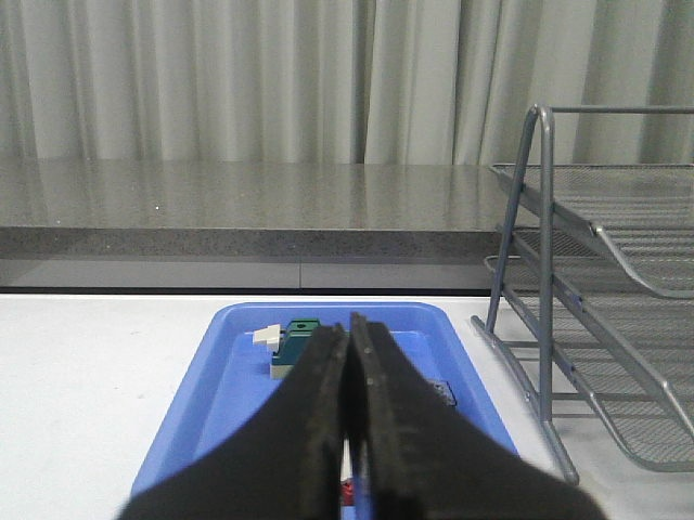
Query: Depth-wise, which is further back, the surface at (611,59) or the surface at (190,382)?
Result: the surface at (611,59)
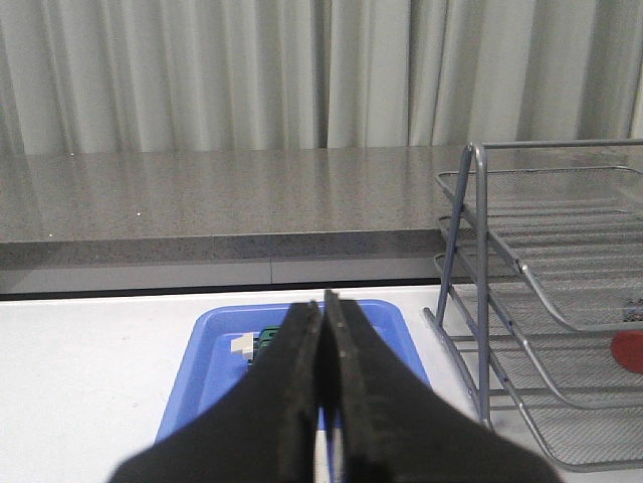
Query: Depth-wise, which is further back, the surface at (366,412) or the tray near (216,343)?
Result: the tray near (216,343)
